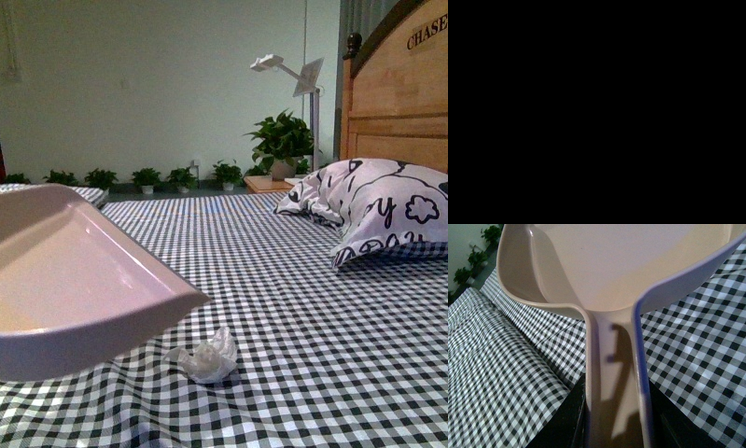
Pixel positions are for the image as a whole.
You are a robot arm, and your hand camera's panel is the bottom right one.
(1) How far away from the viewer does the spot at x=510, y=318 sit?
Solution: About 28.2 inches
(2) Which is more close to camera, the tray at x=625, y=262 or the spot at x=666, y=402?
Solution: The spot at x=666, y=402
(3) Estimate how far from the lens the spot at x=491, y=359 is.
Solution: About 19.3 inches
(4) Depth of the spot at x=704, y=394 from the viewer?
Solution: About 9.8 inches
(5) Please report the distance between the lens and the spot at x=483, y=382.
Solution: About 17.8 inches
